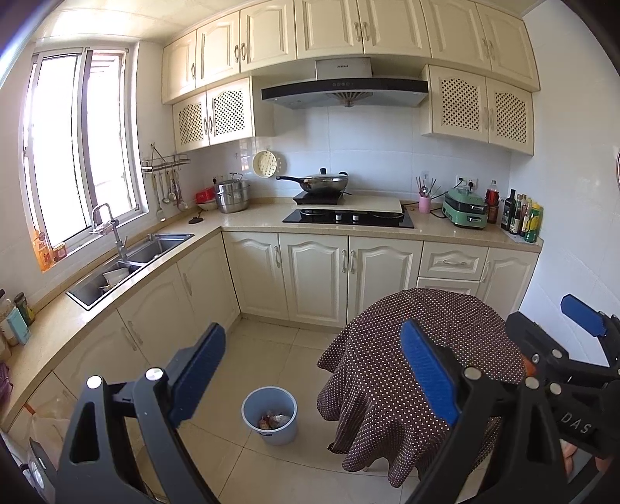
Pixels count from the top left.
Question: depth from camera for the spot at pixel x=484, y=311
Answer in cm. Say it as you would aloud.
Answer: sixty-eight centimetres

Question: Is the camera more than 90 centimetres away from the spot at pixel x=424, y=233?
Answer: yes

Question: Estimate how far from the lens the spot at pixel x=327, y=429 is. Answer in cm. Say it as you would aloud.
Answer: ninety-eight centimetres

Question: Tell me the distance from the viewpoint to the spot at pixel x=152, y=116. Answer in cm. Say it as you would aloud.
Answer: one hundred twenty-five centimetres

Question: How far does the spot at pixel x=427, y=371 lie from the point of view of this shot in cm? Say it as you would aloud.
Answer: nine centimetres

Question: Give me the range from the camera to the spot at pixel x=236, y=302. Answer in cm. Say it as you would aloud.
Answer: one hundred seventy-three centimetres

